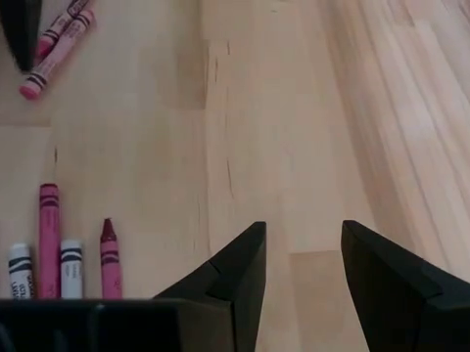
For the pink crayon @ <35, 84> to be kept by the crop, which half of the frame should be trimmed off, left or right? Right
In a y-up frame laid over the photo, is the y component of the offset vector from the silvery-grey crayon @ <20, 259> toward the pink crayon @ <35, 84> negative or positive? Positive
